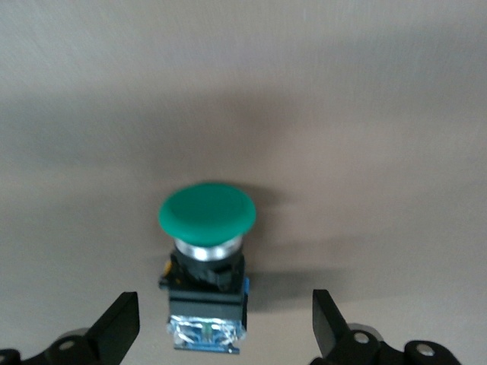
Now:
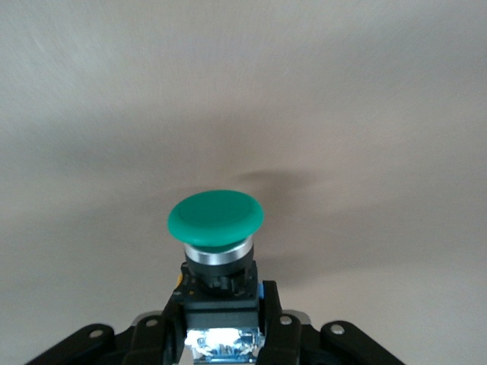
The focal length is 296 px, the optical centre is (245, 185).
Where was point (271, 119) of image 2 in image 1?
[280, 78]
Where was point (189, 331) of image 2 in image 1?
moved
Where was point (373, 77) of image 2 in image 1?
[415, 36]
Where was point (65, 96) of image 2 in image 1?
[14, 22]
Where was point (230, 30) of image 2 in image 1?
out of view
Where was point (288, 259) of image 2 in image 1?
[283, 257]
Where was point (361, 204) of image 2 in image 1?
[377, 197]
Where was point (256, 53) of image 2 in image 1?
out of view
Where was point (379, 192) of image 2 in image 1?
[401, 185]
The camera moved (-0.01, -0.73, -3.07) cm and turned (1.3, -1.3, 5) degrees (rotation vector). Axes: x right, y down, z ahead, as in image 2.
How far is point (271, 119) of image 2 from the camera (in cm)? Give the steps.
Same point in image 1: (280, 78)
Lens distortion: small
Corrected for the turn = (280, 78) rotated by (-1.3, 1.3, -5) degrees = (277, 82)
Disparity in y = 82 - 119 = -37 px
Pixels from centre = 82 - 185 = -103 px
Depth = (focal length * move down - pixels from centre * move ahead) / disparity = (296 * (-0.73) - (-103) * (-3.07)) / (-37) = (-216.08 - 316.21) / (-37) = -532.29 / (-37) = 14.4 cm
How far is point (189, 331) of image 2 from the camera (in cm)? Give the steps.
Same point in image 1: it moved, so can't triangulate
Estimated depth: about 12.7 cm
